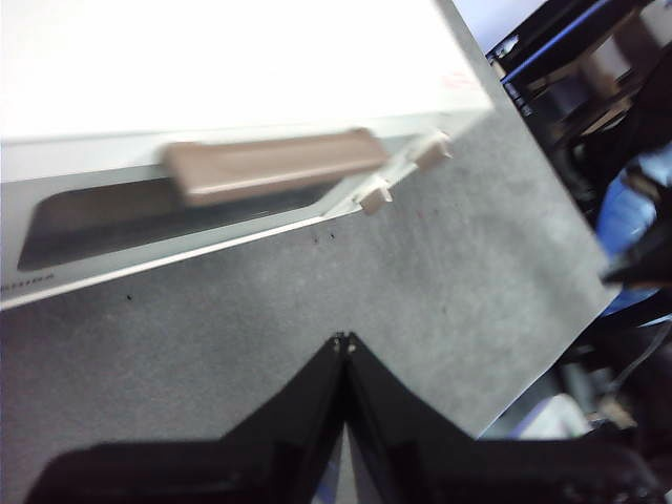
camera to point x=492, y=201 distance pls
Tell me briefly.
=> Around 73.4 cm.
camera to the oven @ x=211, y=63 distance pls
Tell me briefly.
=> Around 21.4 cm.
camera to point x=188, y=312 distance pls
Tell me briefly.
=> Around 37.3 cm.
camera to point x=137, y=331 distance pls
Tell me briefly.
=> Around 34.4 cm.
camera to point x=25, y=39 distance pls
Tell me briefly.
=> Around 16.6 cm.
